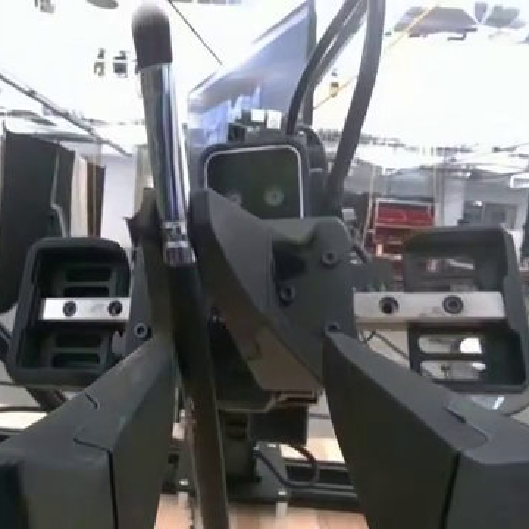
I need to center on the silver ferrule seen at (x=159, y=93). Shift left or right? Left, judging by the image.
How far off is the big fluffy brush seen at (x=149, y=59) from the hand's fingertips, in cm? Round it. I'd put it at 6cm.
